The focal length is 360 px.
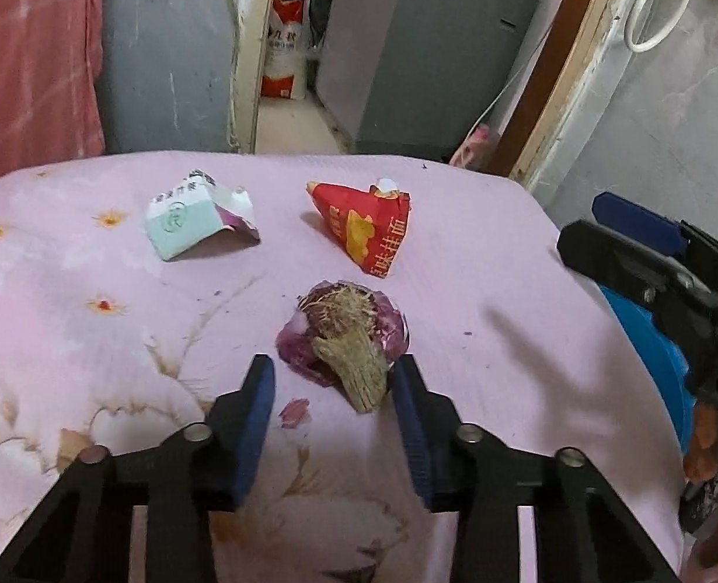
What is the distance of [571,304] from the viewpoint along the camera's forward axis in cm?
18.3

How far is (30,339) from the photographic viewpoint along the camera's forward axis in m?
0.092

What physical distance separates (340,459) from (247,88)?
0.588 m

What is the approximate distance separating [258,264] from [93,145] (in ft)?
1.372

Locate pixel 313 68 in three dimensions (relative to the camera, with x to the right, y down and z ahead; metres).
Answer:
(-0.174, -0.930, 1.282)

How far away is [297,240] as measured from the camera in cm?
16.6

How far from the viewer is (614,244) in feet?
0.323

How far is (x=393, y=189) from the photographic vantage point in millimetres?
176

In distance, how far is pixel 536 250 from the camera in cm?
20.5

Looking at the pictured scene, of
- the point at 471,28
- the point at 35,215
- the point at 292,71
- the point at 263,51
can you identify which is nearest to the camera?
the point at 35,215

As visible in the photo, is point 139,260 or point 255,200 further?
point 255,200

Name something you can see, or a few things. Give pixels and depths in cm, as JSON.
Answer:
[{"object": "pink table", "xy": [37, 324], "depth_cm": 9.6}]

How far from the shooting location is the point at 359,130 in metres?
1.018

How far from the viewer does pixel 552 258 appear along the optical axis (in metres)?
0.205

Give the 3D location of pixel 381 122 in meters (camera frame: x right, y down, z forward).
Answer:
(0.076, -0.519, 1.017)

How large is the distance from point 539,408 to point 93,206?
0.755 ft

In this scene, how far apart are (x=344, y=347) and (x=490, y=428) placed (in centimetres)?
6.5
